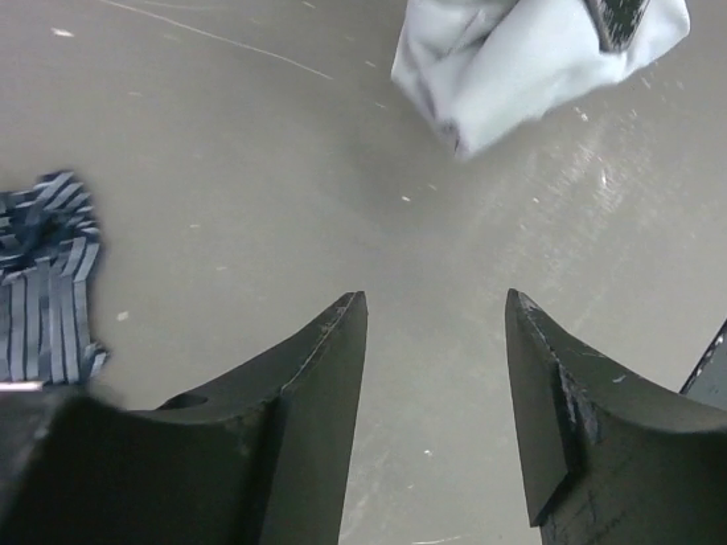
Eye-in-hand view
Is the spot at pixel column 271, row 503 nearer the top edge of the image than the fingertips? No.
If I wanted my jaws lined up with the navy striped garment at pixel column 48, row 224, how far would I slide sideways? Approximately 19.9 centimeters to the left.
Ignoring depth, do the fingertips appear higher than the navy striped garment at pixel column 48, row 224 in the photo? No.
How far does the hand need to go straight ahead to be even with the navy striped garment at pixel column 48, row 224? 9.2 centimeters ahead.
